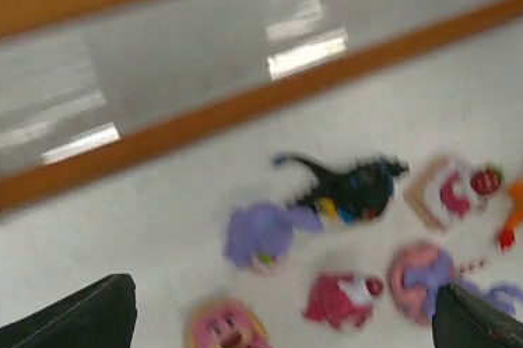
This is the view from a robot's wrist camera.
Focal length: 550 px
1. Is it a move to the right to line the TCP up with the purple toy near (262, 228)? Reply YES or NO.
NO
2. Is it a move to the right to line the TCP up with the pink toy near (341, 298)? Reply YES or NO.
YES
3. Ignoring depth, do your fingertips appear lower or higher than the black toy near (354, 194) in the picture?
The fingertips are lower in the picture.
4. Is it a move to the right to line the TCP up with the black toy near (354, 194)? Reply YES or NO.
YES
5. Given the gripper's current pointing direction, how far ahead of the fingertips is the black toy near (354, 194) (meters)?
Depth-wise, along the approach, the black toy near (354, 194) lies in front of the fingers by 0.155 m.
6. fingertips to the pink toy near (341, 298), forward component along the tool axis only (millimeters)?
In the pointing direction, the distance still to close between the jaws and the pink toy near (341, 298) is 105 mm.
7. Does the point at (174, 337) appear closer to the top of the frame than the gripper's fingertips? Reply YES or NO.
NO.
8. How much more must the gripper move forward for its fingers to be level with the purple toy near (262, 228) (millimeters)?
Projected onto the approach axis, the distance from the fingertips to the purple toy near (262, 228) comes to 123 mm.
